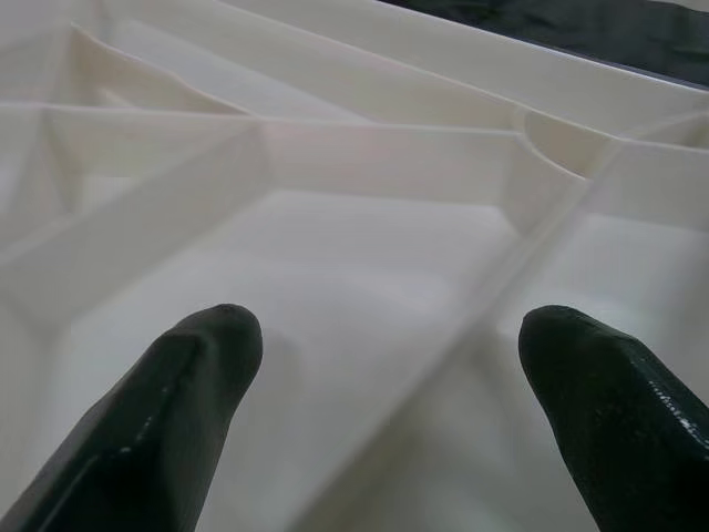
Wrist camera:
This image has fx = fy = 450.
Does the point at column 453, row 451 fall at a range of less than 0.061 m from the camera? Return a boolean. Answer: false
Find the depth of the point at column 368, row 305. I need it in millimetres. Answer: It's roughly 129 mm from the lens.
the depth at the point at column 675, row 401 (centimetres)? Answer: That's 6.1 cm.
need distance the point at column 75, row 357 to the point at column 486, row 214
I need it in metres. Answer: Roughly 0.130 m.
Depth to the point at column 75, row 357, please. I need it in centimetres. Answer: That's 12.2 cm.
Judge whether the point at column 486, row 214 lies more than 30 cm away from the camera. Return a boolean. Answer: false
